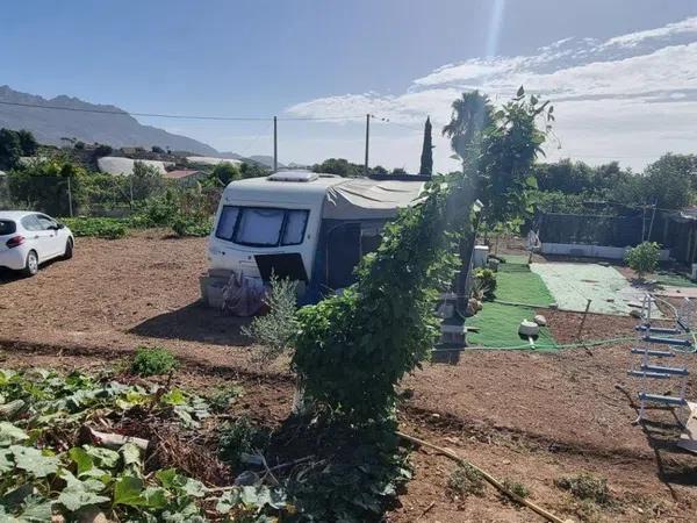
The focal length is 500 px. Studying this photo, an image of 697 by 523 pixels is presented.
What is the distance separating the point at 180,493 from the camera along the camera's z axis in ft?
10.8

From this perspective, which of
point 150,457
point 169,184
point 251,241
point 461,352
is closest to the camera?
point 150,457

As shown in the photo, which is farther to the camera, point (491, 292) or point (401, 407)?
point (491, 292)

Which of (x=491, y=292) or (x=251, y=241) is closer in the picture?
(x=251, y=241)

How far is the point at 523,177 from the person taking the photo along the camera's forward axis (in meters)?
4.34

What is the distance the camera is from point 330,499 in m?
3.50

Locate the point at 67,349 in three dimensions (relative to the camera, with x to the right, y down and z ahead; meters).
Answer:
(-3.77, 1.18, 6.76)

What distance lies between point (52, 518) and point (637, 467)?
478 cm

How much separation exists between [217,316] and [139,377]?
11.0 ft

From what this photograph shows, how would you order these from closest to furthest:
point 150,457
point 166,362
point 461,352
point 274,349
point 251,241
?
point 150,457
point 274,349
point 166,362
point 461,352
point 251,241

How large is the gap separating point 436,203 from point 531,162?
35.7 inches

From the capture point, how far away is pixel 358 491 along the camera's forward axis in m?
3.58

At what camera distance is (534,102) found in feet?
13.9

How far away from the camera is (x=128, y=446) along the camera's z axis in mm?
3740

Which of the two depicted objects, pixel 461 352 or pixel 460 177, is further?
pixel 461 352

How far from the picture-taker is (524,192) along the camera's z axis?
14.3ft

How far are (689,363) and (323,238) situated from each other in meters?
6.17

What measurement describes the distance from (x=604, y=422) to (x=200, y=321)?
6313mm

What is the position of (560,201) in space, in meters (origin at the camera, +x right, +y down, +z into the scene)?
(9.46, -2.67, 22.44)

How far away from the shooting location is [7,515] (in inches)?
101

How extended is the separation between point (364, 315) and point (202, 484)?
1.75m

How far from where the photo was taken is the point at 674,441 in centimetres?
521

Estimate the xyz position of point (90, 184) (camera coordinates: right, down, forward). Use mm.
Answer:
(-13138, -3927, 25562)
